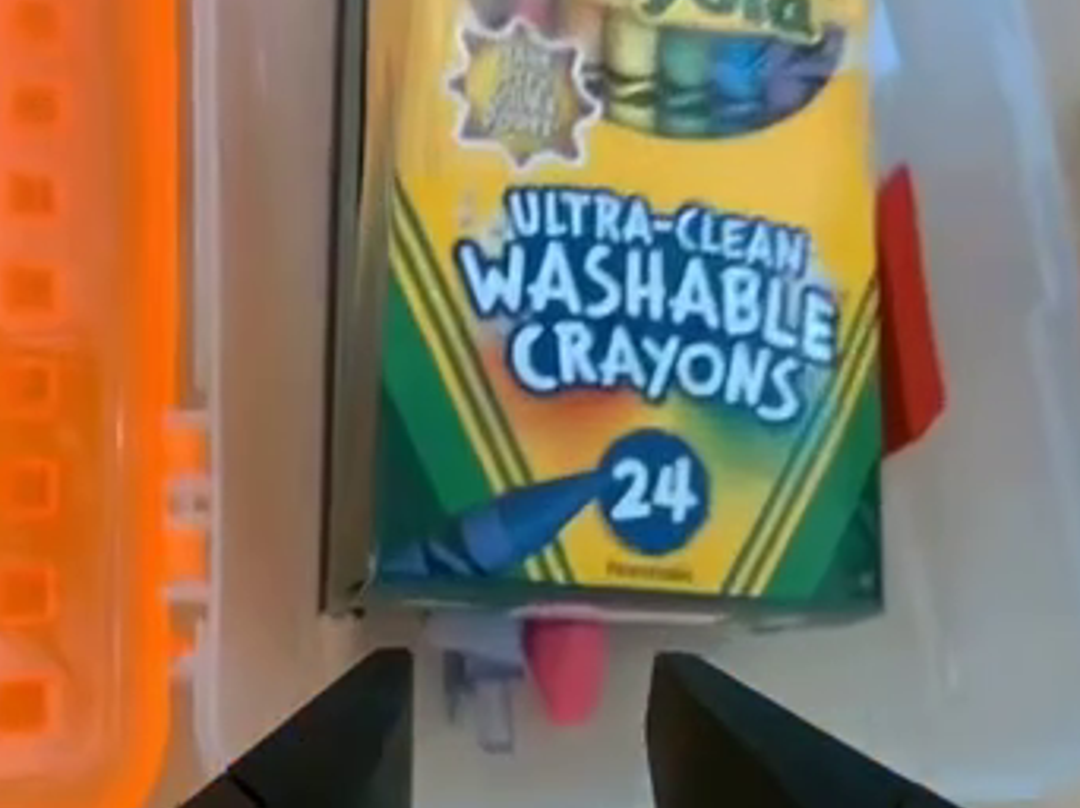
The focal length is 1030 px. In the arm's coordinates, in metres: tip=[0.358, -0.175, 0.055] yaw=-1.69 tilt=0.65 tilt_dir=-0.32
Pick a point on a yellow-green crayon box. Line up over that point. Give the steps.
Yellow-green crayon box: at (642, 282)
Going straight down, the gripper lands at: (461, 743)
Offset right in the picture: about 0.017 m
Offset up in the picture: about 0.056 m
Picture right, in the arm's axes = (cos(yaw), sin(yaw)) = (cos(-1.69), sin(-1.69)) = (-0.119, -0.993)
Picture up, in the arm's axes = (-sin(yaw), cos(yaw)) = (0.993, -0.119)
Move = offset right * picture right + offset up * picture up = 0.017 * (-0.119, -0.993) + 0.056 * (0.993, -0.119) = (0.054, -0.024) m
Target = tip + move = (0.358, -0.175) + (0.054, -0.024) = (0.412, -0.199) m
Distance to move = sqrt(0.054^2 + (-0.024)^2) = 0.059 m
Already lined up (within 0.02 m)? 0.059 >= 0.02, so no
